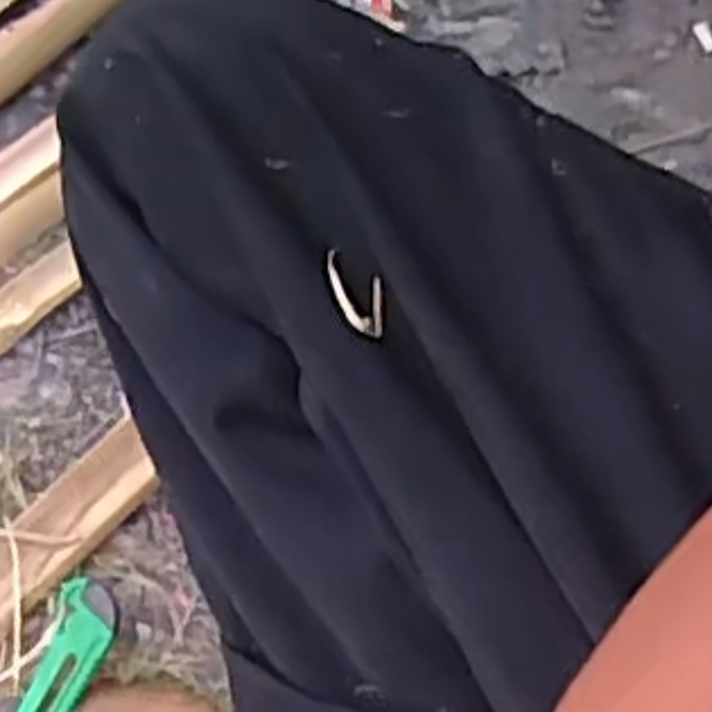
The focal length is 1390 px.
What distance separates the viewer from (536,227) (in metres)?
0.414

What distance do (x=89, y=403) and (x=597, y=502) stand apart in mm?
415

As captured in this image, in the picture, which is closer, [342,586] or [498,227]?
[498,227]

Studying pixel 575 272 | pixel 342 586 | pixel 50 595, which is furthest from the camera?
pixel 50 595

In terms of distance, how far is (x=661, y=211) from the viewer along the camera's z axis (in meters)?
0.433

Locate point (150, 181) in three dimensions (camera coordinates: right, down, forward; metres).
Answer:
(-0.064, -0.054, 0.430)

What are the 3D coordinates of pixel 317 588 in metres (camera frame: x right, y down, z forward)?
(-0.013, 0.078, 0.466)

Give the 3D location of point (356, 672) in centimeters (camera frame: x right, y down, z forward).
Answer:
(0.0, 10.9, 48.2)

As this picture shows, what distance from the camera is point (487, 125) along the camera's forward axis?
0.438 metres

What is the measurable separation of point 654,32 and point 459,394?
596 millimetres

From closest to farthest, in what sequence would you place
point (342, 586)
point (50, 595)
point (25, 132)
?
point (342, 586), point (50, 595), point (25, 132)

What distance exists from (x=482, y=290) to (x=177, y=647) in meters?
0.345

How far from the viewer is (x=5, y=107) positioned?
0.843m

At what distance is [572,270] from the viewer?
0.411 m

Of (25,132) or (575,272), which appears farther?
(25,132)

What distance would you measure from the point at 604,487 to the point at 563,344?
42 mm

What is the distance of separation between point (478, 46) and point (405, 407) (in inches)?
21.54

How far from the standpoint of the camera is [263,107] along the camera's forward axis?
0.425 metres

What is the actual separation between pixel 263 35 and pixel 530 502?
172 mm

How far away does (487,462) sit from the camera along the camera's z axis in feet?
1.289

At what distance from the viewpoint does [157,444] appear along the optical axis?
0.500 metres

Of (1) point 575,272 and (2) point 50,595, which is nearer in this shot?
(1) point 575,272

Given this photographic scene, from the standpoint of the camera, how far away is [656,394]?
40.1 cm
